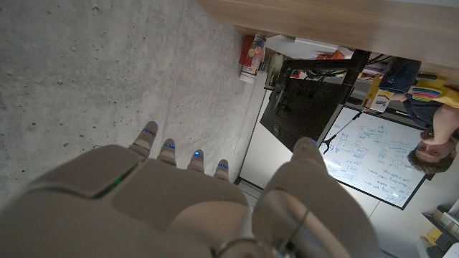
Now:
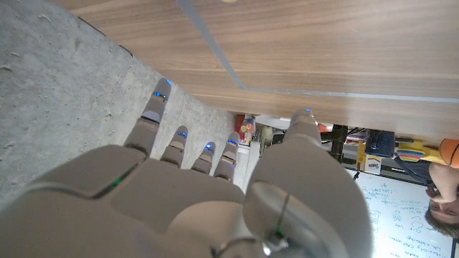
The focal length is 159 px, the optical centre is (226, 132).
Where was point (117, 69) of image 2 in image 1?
out of view
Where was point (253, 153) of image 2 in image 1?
[259, 83]
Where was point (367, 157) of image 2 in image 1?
[378, 93]
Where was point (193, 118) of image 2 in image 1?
[195, 31]
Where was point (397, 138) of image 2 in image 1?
[420, 74]
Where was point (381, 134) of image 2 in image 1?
[404, 66]
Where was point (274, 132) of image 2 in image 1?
[284, 60]
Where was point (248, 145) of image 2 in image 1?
[254, 74]
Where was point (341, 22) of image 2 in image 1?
out of view
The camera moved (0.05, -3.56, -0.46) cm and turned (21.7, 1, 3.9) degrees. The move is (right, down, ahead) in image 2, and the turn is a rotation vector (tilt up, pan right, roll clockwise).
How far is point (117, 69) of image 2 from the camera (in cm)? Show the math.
Match in image 1: out of view, so can't triangulate
Depth by eye ≈ 33.2 cm
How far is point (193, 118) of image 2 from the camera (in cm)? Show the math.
Match in image 1: (195, 31)
Lens distortion: small, but non-square pixels can throw off triangulation
Depth by eye ≈ 60.2 cm
